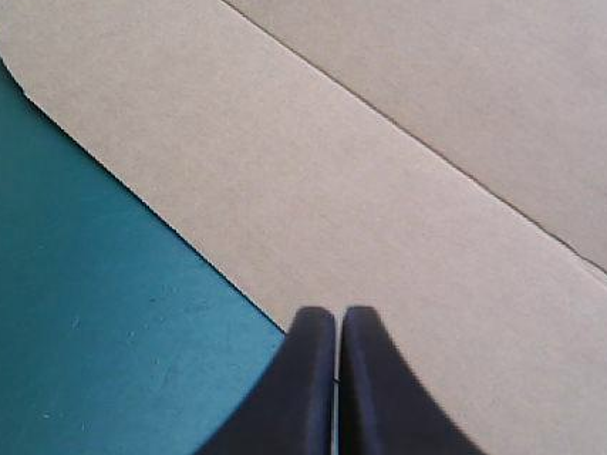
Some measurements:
[request] Is pixel (540, 415) less than 10 centimetres out from the lens? (yes/no)
[reply] No.
[request] Give me the range from the camera to pixel (94, 394). (in cm) A rough figure will do. Tell me briefly.
[reply] The z-distance from the camera to pixel (94, 394) is 26 centimetres.
[request] From the camera, how far is pixel (441, 363)? (in cm) A rough figure will do. Tell me briefly.
[reply] The camera is separated from pixel (441, 363) by 27 centimetres.
